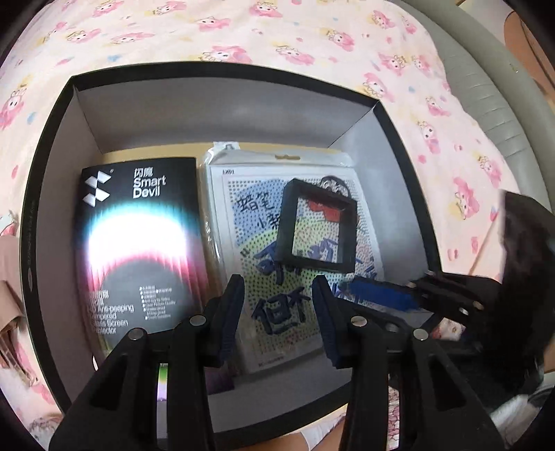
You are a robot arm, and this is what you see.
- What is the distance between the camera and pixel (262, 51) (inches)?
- Around 11.2 in.
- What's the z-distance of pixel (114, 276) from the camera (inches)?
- 4.4 in from the camera.
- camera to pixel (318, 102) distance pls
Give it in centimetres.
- The camera is 17.9 cm from pixel (318, 102).
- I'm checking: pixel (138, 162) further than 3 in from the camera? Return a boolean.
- True
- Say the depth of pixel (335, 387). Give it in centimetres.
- The depth is 10.2 cm.
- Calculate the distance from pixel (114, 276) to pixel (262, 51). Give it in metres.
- It's about 0.395 m.
